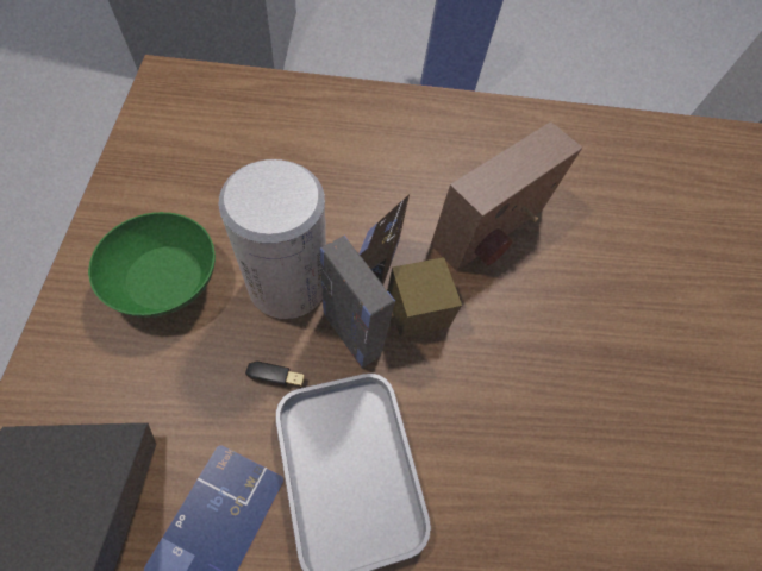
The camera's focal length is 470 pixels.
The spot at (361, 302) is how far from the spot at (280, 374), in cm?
10.9 cm
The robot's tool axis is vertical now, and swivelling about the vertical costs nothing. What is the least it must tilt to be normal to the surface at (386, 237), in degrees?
66 degrees
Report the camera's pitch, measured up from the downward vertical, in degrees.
28 degrees
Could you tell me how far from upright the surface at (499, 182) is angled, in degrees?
90 degrees
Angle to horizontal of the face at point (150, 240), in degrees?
48 degrees
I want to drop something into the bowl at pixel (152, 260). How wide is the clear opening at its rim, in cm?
9.0 cm
